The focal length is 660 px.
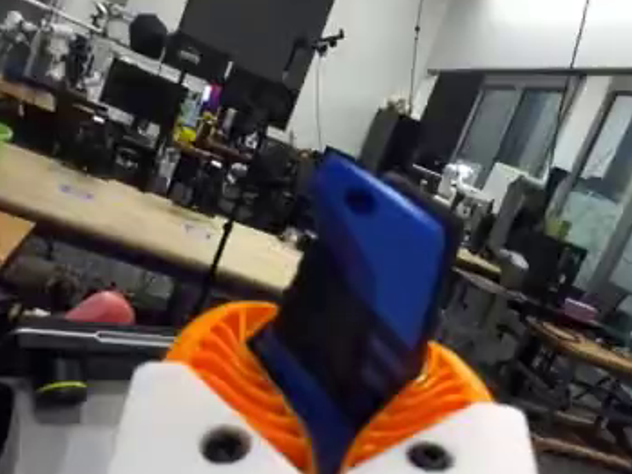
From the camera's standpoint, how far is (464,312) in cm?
452.9

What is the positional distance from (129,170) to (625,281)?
3911 mm

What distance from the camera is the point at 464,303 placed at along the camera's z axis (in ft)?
14.835

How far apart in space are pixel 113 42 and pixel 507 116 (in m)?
3.688

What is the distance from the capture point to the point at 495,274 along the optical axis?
4497 millimetres

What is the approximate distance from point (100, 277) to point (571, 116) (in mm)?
4449

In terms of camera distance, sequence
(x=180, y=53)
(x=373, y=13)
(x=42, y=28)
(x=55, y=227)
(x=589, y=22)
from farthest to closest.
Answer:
(x=373, y=13) > (x=589, y=22) > (x=180, y=53) > (x=42, y=28) > (x=55, y=227)

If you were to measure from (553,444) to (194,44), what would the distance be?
12.524 ft

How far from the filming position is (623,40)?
5333mm

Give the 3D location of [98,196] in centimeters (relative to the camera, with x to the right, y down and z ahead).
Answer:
(-90.6, -16.9, 275.3)

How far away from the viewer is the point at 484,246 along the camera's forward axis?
16.002ft

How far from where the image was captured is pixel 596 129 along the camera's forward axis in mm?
5749

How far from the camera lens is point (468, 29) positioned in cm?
706.7

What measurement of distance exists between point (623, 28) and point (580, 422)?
311.1 cm

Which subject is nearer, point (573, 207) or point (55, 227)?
point (55, 227)

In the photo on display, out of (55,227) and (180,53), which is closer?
(55,227)

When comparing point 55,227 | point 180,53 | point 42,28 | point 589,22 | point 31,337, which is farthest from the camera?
point 589,22

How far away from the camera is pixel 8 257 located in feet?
5.232

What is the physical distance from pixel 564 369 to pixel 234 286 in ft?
10.126

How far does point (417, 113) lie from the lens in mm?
7341

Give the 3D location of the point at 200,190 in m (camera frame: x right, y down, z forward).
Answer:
(-0.638, -0.253, 3.641)

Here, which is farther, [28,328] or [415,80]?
[415,80]

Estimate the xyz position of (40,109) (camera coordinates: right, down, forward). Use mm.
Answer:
(-1482, -687, 3565)
